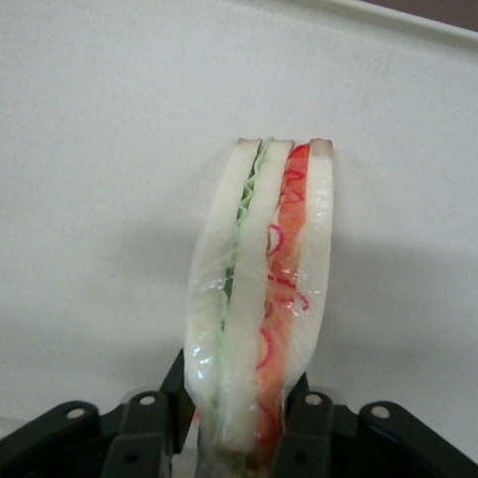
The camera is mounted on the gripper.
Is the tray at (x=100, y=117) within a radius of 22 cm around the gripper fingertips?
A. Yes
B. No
A. Yes
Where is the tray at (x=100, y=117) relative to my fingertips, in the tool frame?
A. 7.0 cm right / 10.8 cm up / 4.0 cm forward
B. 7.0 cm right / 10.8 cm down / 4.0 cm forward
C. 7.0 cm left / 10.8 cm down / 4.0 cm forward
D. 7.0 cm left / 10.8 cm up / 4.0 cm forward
D. 7.0 cm left / 10.8 cm up / 4.0 cm forward
